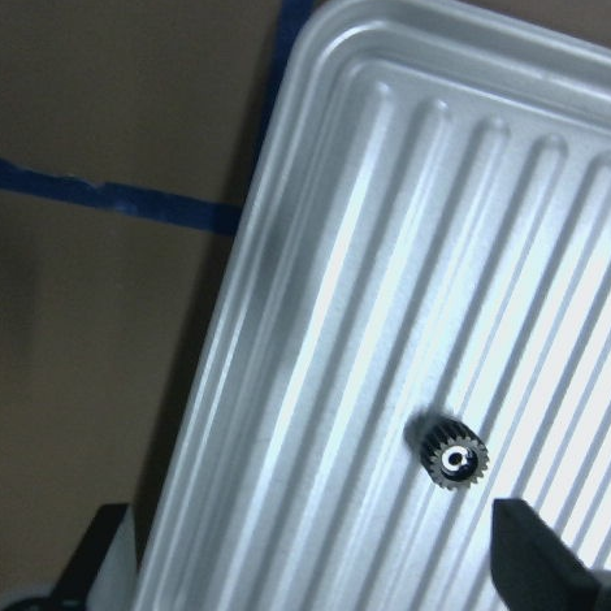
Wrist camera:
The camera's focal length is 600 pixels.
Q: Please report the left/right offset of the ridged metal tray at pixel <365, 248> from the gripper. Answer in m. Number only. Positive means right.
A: 0.022
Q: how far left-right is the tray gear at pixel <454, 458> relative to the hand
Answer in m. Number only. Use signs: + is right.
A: 0.054
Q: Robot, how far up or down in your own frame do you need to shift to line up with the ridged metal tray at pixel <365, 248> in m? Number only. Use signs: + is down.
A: -0.070
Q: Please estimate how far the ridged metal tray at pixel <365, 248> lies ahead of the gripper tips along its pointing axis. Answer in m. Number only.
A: 0.049
